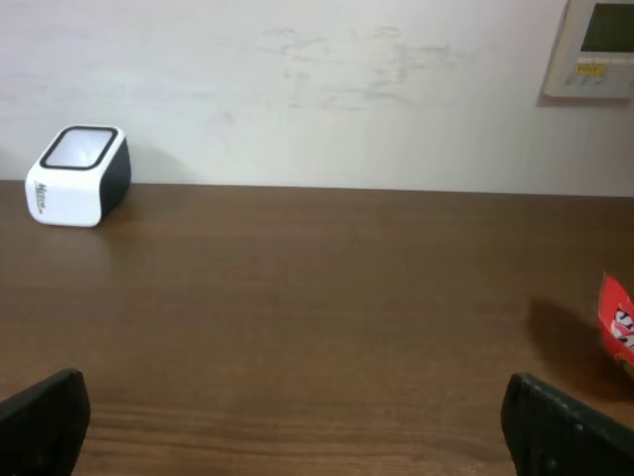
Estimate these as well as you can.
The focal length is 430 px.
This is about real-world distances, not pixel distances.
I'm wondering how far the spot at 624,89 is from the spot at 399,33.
about 29.8 centimeters
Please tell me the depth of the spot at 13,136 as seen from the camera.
about 57.9 centimeters
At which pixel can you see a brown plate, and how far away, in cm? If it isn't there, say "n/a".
n/a
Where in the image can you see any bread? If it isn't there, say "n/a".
n/a
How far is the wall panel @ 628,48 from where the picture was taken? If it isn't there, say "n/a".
about 53.9 centimeters
